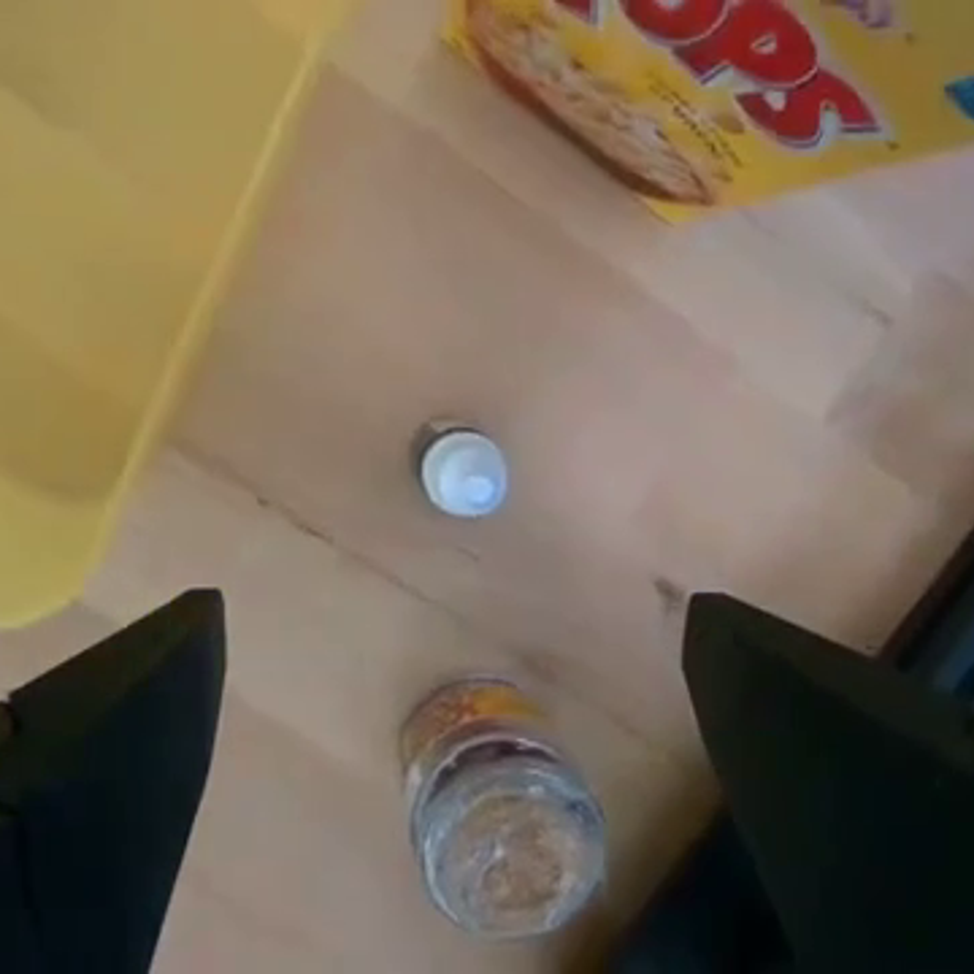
The correct sideways move for the gripper to line up with the yellow carton at (794,85) is to the right.
Carrying the yellow carton at (794,85) to the tiny white-capped bottle means a horizontal move to the left in the frame.
Toward the yellow carton at (794,85), the tiny white-capped bottle must move in the image in this vertical direction: up.
